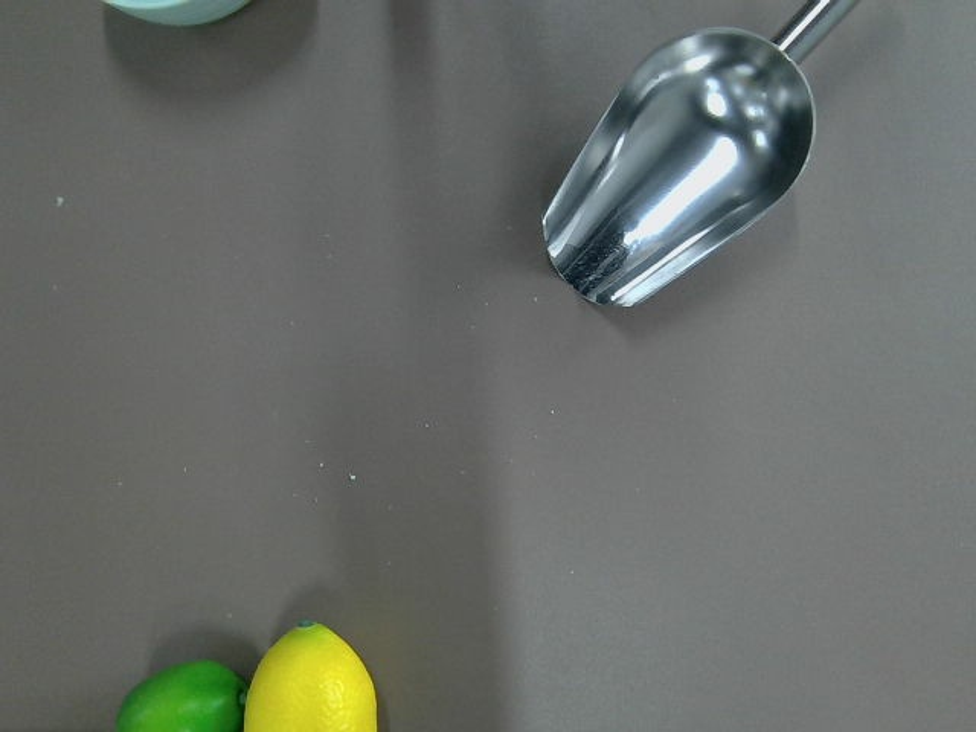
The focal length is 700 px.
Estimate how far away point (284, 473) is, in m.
0.403
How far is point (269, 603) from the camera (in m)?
0.401
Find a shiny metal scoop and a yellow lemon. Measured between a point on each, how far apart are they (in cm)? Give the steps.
Shiny metal scoop: at (699, 144), depth ≈ 36.0 cm
Yellow lemon: at (313, 685), depth ≈ 34.4 cm
Gap across the image ≈ 33.1 cm
Depth gap = 36.0 − 34.4 = 1.6 cm
Total distance = √(gap across the image² + depth gap²) = √(33.1² + 1.6²) = 33.1 cm
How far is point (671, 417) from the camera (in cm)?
37.9
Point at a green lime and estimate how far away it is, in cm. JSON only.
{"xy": [199, 694], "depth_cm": 36.5}
